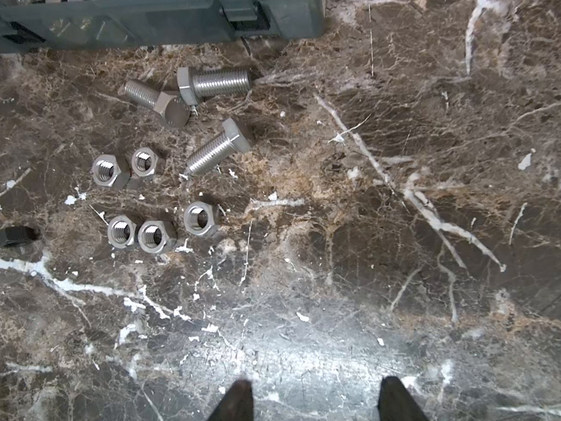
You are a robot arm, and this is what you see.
Operator: Would you say the black nut is left or right of the gripper?
Robot: Left
Operator: Ignoring left-right and up-down, how far ahead of the fingers along the gripper's pointing direction is the black nut?
Robot: About 143 mm
